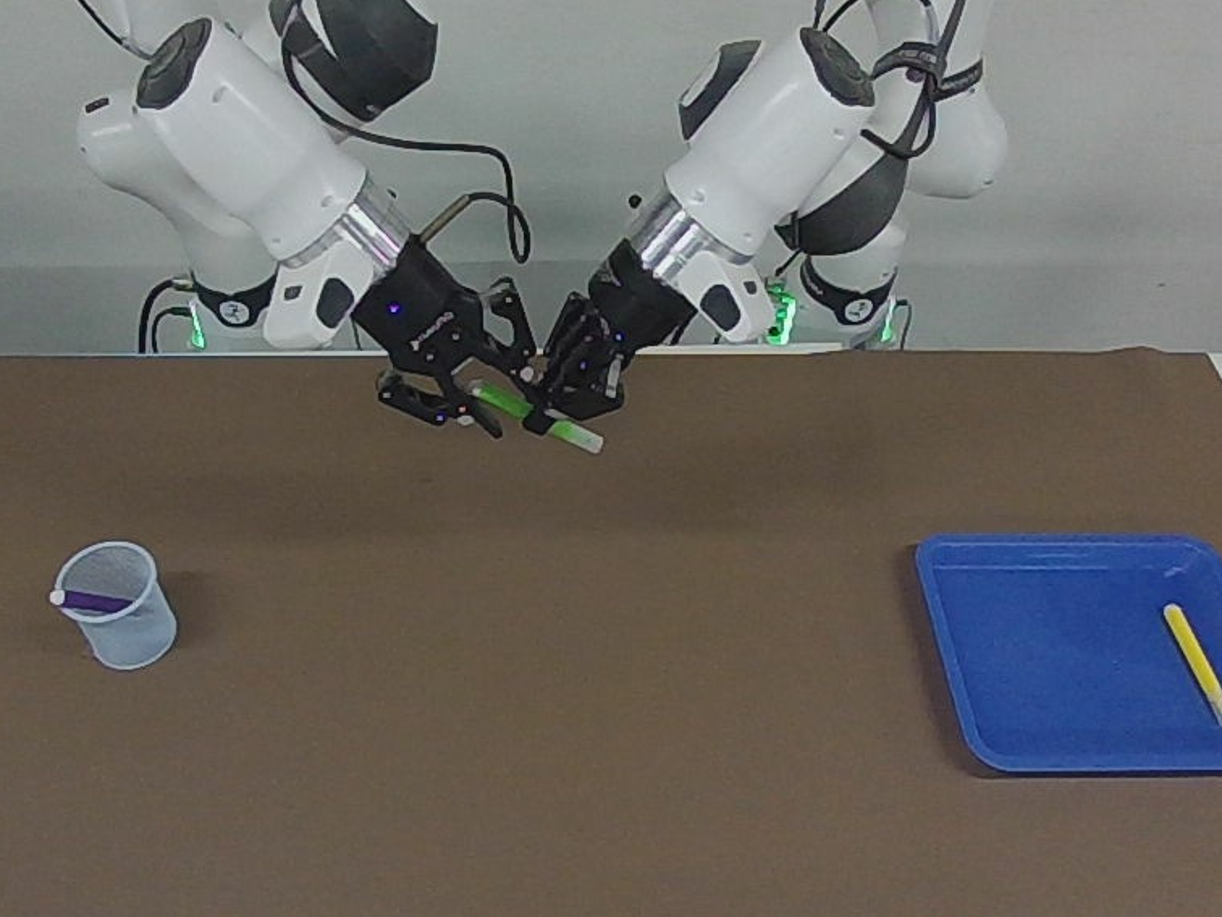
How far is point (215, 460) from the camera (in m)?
1.136
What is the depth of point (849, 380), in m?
1.220
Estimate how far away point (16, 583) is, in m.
1.032
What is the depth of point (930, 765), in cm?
93.4
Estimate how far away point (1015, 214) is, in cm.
186.1
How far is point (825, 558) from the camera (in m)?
1.072
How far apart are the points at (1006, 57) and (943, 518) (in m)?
0.971
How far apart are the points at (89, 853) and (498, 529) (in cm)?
49.9
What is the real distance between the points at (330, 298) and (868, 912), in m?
0.670
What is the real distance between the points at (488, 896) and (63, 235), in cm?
154.0
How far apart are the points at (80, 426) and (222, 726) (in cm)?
45.1
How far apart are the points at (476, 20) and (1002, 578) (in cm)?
113.8
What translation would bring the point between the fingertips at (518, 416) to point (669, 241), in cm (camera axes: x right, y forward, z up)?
11.1, -12.5, 10.6
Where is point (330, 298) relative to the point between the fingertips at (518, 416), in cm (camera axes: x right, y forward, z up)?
-11.7, -16.7, 5.6
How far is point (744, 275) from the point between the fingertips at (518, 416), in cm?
21.5
